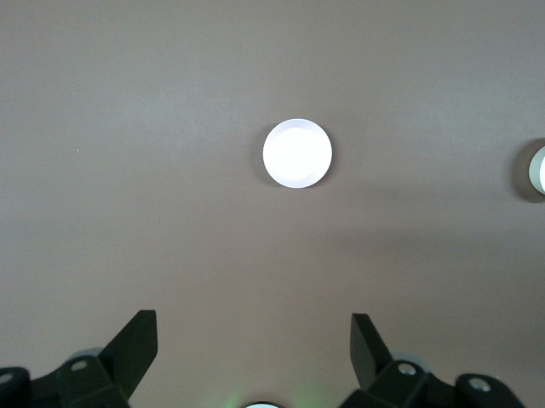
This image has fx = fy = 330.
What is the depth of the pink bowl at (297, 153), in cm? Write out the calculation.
Physical size ≈ 12.5 cm
Edges: (262, 153), (332, 153)
Apparent size = 332 − 262 = 70 px
Distance from the camera = focal length × physical size ÷ apparent size = 330 × 12.5 ÷ 70 = 58.9 cm
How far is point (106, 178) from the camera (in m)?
0.642
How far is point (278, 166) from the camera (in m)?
0.611
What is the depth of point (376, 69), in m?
0.585
